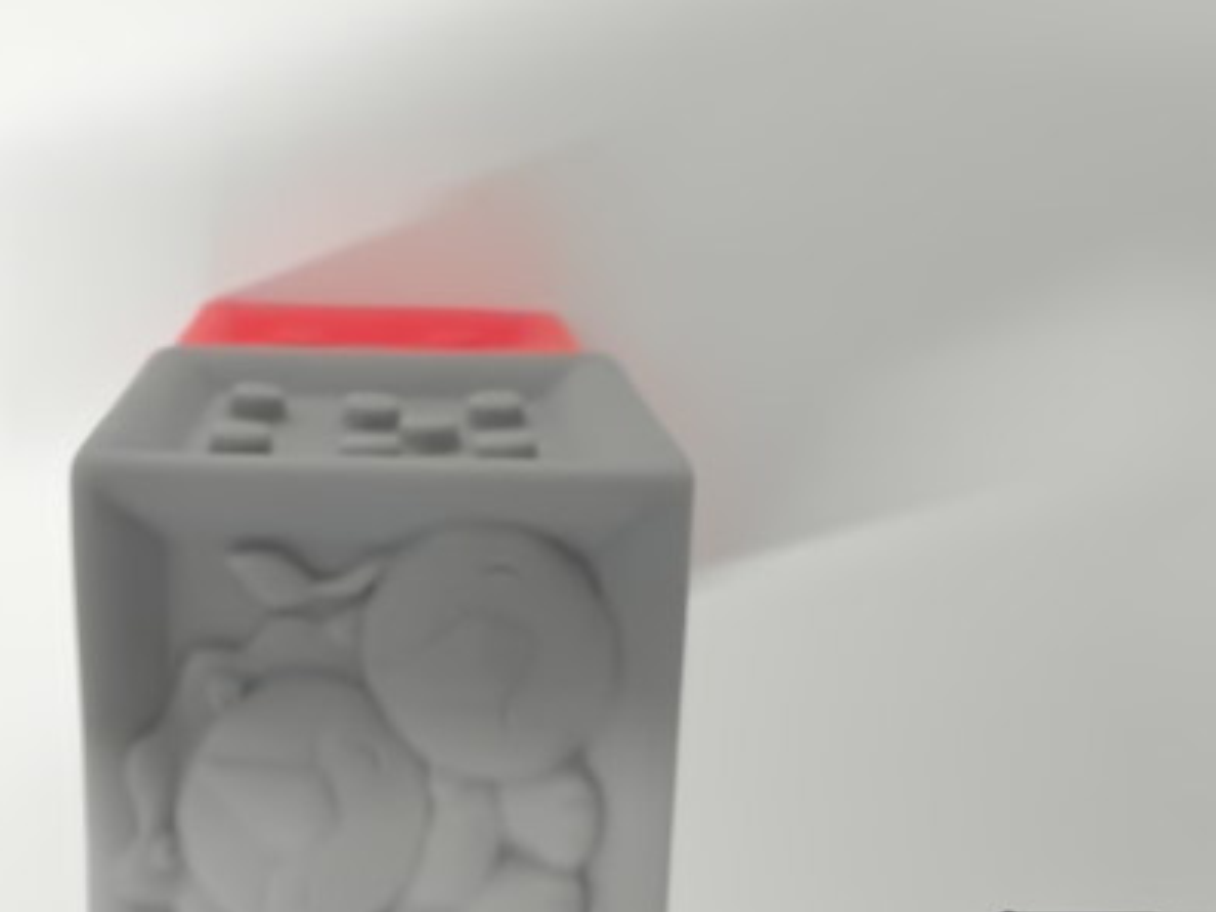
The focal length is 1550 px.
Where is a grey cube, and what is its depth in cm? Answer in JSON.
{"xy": [382, 578], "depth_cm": 13.5}
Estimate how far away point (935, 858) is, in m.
0.26
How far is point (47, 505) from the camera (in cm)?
24.0
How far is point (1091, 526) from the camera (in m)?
0.24
